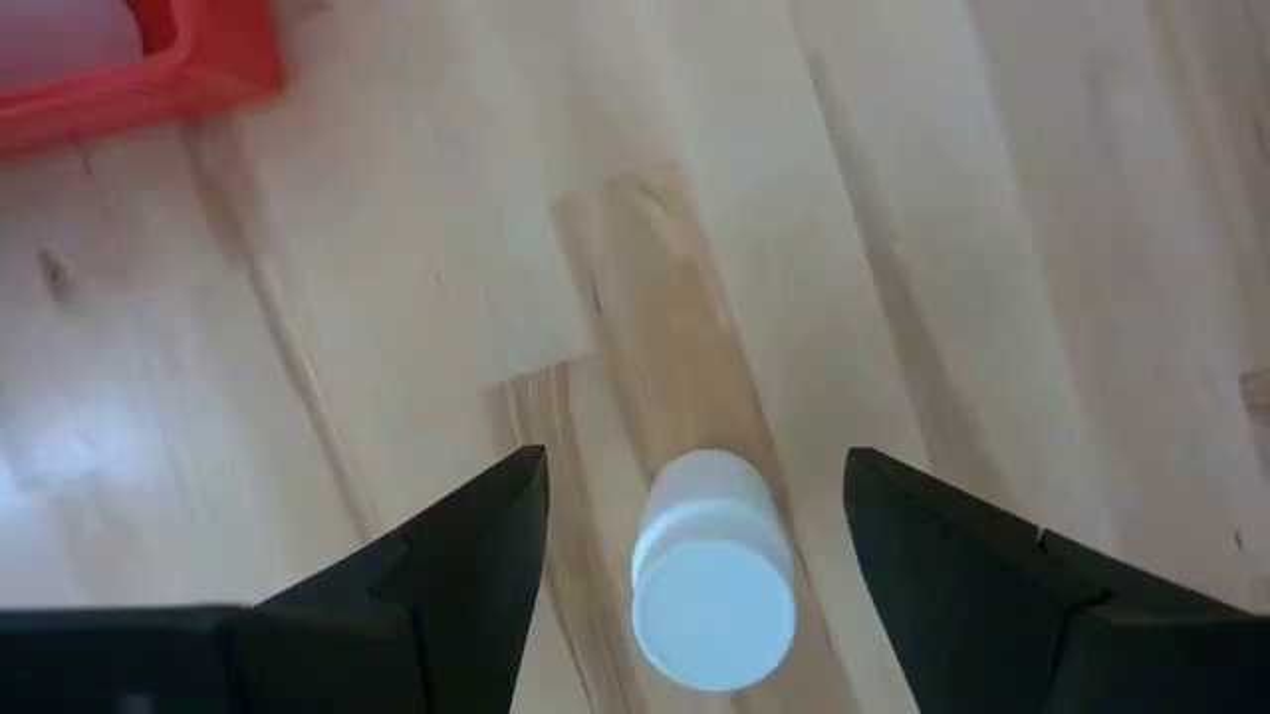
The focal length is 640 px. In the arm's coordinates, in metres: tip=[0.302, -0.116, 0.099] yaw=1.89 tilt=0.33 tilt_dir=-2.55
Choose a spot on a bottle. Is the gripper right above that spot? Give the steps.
Bottle: at (68, 38)
Spot straight below the gripper: (701, 409)
Gap right in the picture ≈ -0.190 m
Gap up in the picture ≈ 0.114 m
Picture right, in the arm's axes = (cos(yaw), sin(yaw)) = (cos(1.89), sin(1.89)) = (-0.314, 0.949)
Picture up, in the arm's axes = (-sin(yaw), cos(yaw)) = (-0.949, -0.314)
Move = gap right × picture right + gap up × picture up = -0.190 × (-0.314, 0.949) + 0.114 × (-0.949, -0.314) = (-0.049, -0.216) m
Goal = tip + move = (0.302, -0.116) + (-0.049, -0.216) = (0.253, -0.332) m
Length of the move = √((-0.049)² + (-0.216)²) = 0.221 m
Lined up (within 0.02 m)? 0.221 ≥ 0.02, so no
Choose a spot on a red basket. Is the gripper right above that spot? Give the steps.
Red basket: at (209, 68)
Spot straight below the gripper: (701, 409)
Gap right in the picture ≈ -0.129 m
Gap up in the picture ≈ 0.094 m
Picture right, in the arm's axes = (cos(yaw), sin(yaw)) = (cos(1.89), sin(1.89)) = (-0.314, 0.949)
Picture up, in the arm's axes = (-sin(yaw), cos(yaw)) = (-0.949, -0.314)
Move = gap right × picture right + gap up × picture up = -0.129 × (-0.314, 0.949) + 0.094 × (-0.949, -0.314) = (-0.049, -0.152) m
Goal = tip + move = (0.302, -0.116) + (-0.049, -0.152) = (0.253, -0.268) m
Length of the move = √((-0.049)² + (-0.152)²) = 0.160 m
Lined up (within 0.02 m)? 0.160 ≥ 0.02, so no
